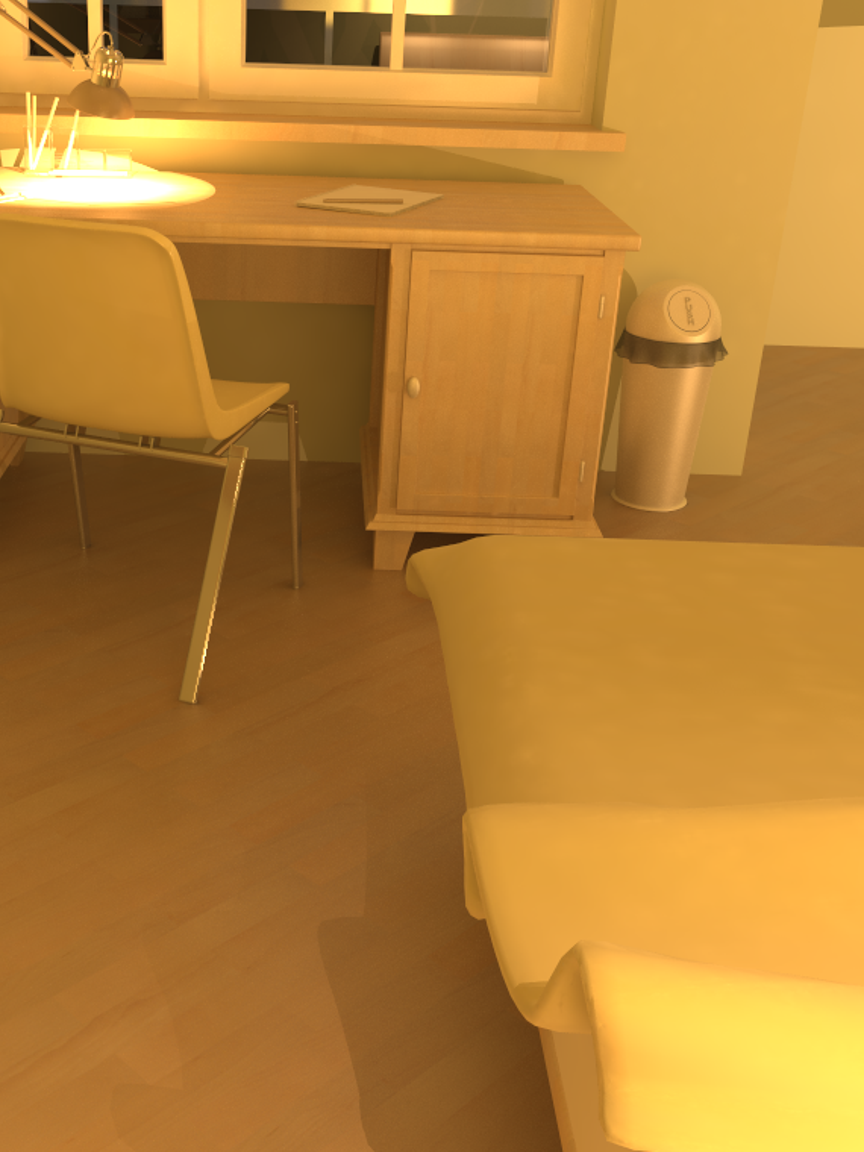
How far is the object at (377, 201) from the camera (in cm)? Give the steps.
Edges: (296, 203), (440, 194)
Physical size ≈ 30.3 cm
Size in pixels = sqrt((440 - 296)^2 + (203 - 194)^2) = 144 px
Focal length ≈ 1340 px
Distance from the camera = focal length * physical size / size in pixels = 1340 * 30.3 / 144 = 282.0 cm
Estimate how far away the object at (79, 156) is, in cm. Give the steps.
Edges: (17, 155), (131, 155)
Physical size ≈ 25.8 cm
Size in pixels = 131 - 17 = 114 px
Distance from the camera = focal length * physical size / size in pixels = 1340 * 25.8 / 114 = 303.3 cm
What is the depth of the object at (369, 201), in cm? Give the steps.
Edges: (325, 201), (404, 201)
Physical size ≈ 16.3 cm
Size in pixels = 404 - 325 = 79 px
Distance from the camera = focal length * physical size / size in pixels = 1340 * 16.3 / 79 = 276.5 cm
